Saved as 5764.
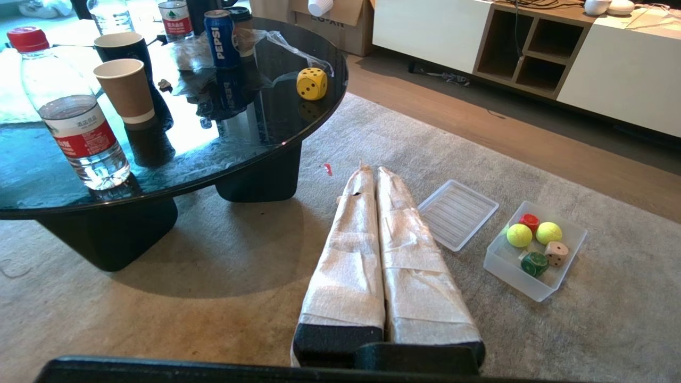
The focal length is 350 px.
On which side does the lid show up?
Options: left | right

left

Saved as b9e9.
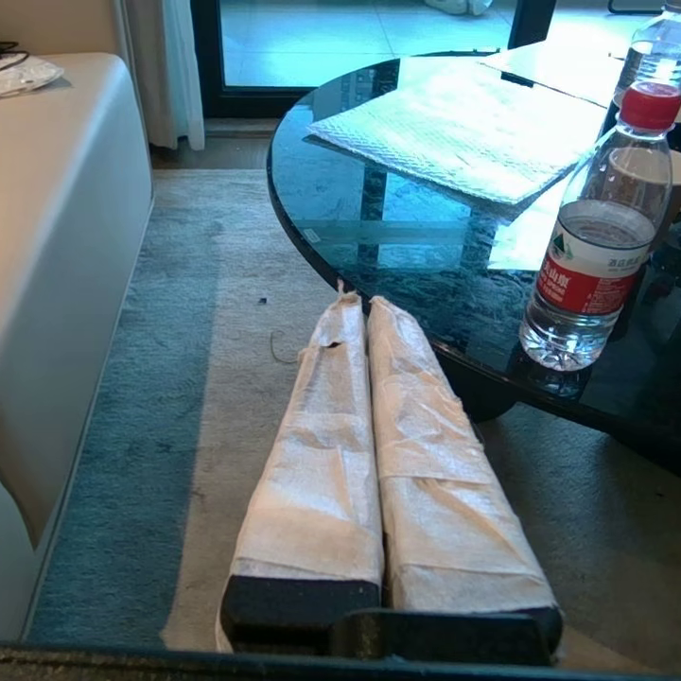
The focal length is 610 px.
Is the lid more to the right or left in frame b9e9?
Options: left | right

right

